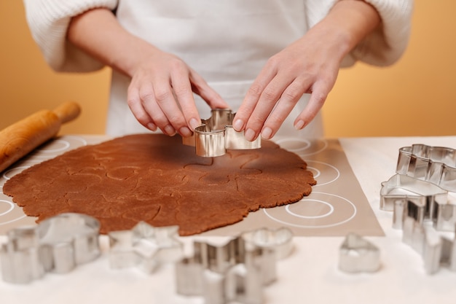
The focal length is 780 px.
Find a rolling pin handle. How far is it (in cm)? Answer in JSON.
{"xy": [67, 111], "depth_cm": 96.2}
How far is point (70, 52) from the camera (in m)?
0.988
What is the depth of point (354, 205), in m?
0.710
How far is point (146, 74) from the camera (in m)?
0.816
